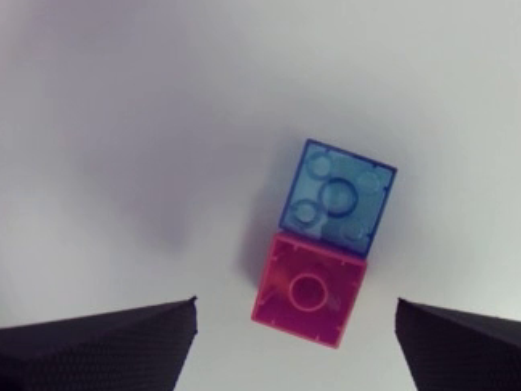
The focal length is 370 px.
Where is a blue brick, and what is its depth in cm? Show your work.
Pixel: (335, 206)
Endpoints: (294, 183), (382, 213)
Span in the image = √((382 - 294)² + (213 - 183)²) = 93 px
Real span ≈ 3.0 cm
Depth = focal length · real span / span in the image = 370 · 3.0 / 93 = 11.9 cm
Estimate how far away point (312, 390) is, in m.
0.143
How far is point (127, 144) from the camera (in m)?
0.150
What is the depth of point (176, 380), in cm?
9.5
